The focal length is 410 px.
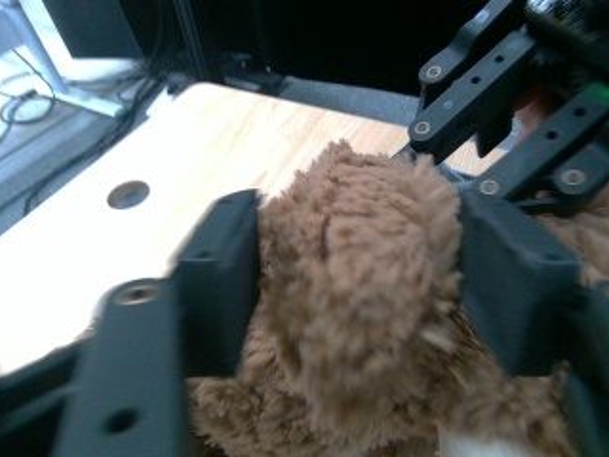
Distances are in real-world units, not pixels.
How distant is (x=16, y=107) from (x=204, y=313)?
7.236ft

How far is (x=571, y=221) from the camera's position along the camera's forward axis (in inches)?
4.76

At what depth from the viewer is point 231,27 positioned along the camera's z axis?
165.0cm

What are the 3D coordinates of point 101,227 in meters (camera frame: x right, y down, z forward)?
(-0.222, -0.001, 0.469)

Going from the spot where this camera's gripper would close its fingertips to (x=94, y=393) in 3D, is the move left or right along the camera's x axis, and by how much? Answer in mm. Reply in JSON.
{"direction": "left", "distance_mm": 44}

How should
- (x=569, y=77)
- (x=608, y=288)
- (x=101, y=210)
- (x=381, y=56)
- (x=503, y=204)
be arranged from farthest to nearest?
(x=381, y=56), (x=101, y=210), (x=569, y=77), (x=503, y=204), (x=608, y=288)

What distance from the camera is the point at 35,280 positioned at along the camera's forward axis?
0.427 meters

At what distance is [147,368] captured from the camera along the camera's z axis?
0.059 meters

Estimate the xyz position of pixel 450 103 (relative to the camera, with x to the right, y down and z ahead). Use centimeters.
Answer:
(5.0, -4.3, 13.8)

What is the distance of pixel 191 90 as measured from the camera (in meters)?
0.653

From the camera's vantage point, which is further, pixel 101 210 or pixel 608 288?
pixel 101 210

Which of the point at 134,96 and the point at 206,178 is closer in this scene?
the point at 206,178

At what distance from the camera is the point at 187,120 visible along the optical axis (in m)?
0.597

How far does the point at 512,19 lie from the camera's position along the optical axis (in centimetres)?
13.6

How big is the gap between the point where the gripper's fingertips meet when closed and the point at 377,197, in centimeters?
1.3

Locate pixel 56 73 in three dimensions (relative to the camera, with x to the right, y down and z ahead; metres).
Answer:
(-1.048, -0.657, 1.814)

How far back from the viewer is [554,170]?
0.379 feet

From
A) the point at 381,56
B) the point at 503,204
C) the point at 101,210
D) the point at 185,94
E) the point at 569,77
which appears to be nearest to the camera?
the point at 503,204

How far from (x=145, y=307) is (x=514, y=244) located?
6.7 cm

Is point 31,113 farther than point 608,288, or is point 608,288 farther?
point 31,113

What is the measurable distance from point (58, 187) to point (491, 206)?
1.659 m

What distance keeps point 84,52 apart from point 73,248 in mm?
1727

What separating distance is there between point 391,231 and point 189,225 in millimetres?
394

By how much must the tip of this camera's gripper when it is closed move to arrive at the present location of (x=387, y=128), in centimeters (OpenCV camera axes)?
(9.3, -13.5, 43.4)

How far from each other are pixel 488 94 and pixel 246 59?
176.2cm

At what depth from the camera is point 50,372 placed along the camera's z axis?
67 millimetres

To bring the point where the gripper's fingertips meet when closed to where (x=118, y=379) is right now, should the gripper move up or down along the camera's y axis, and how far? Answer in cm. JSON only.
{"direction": "down", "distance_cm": 1.8}
